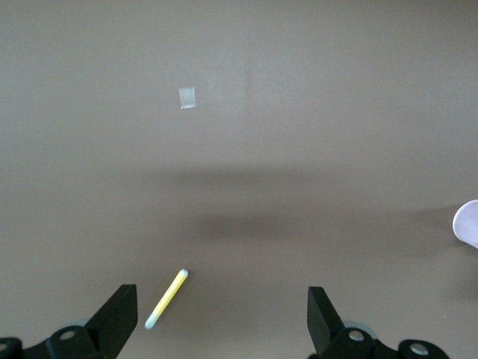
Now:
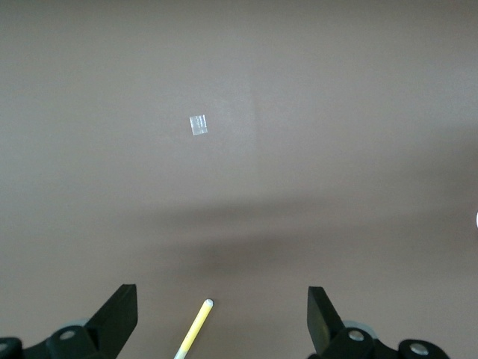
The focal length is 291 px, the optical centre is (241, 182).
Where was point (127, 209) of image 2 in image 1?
[110, 175]
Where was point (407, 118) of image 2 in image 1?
[401, 112]
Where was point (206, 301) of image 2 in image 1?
[182, 270]
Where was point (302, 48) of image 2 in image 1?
[302, 27]
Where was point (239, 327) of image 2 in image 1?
[211, 297]
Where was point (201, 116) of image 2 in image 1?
[190, 88]
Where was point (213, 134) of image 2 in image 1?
[202, 109]
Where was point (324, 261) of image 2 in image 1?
[299, 245]
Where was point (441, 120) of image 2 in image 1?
[434, 118]
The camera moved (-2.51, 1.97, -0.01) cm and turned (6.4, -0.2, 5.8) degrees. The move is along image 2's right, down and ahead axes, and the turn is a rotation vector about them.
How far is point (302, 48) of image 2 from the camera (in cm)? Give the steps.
In image 1: (302, 27)
Lens distortion: small
Without the rotation = (302, 27) rotated by (-6.4, 0.2, -5.8) degrees = (286, 61)
Parallax in x = 286 − 302 = -16 px
Pixels from centre = 286 − 241 = 45 px
Depth = (focal length × move right − pixels from centre × move ahead) ÷ parallax = (291 × (-2.51) − 45 × (-0.01)) ÷ (-16) = (-730.41 − (-0.45)) ÷ (-16) = -729.96 ÷ (-16) = 45.6 cm
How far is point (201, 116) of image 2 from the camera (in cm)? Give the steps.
In image 1: (190, 88)
Lens distortion: small
Without the rotation = (190, 88) rotated by (-6.4, 0.2, -5.8) degrees = (185, 128)
Parallax in x = 185 − 201 = -16 px
Pixels from centre = 185 − 241 = -56 px
Depth = (focal length × move right − pixels from centre × move ahead) ÷ parallax = (291 × (-2.51) − (-56) × (-0.01)) ÷ (-16) = (-730.41 − 0.56) ÷ (-16) = -730.97 ÷ (-16) = 45.7 cm
